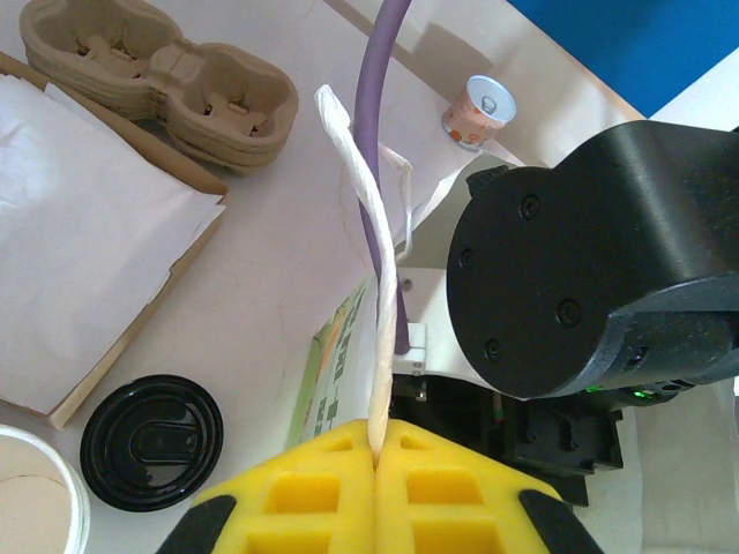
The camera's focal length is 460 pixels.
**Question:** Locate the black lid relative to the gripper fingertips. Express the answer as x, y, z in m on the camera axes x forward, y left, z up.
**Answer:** 0.229, 0.157, -0.082

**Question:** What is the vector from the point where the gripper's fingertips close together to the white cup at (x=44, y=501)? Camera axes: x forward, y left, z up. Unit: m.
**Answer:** 0.170, 0.193, -0.097

